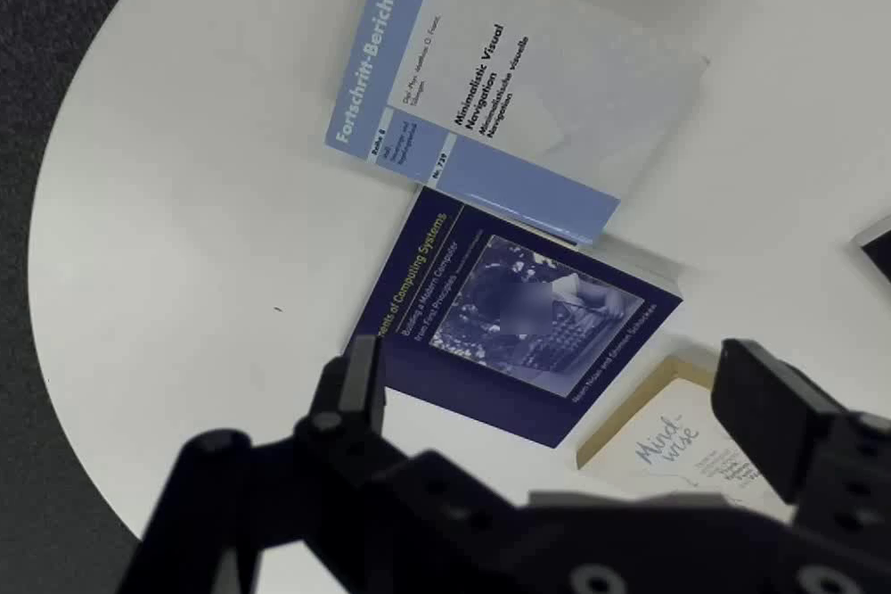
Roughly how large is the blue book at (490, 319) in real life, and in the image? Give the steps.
Real size ≈ 22.6 cm
Edge pixels: (379, 276), (620, 370)
Apparent size = √((620 - 379)² + (370 - 276)²) = 259 px
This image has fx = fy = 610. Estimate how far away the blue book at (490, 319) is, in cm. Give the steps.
Depth = focal length · real size / apparent size = 610 · 22.6 / 259 = 53.2 cm
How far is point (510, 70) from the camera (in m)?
0.395
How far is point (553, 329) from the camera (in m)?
0.520
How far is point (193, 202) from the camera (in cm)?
49.5
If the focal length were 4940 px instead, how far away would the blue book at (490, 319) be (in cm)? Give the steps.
Depth = focal length · real size / apparent size = 4940 · 22.6 / 259 = 431.1 cm
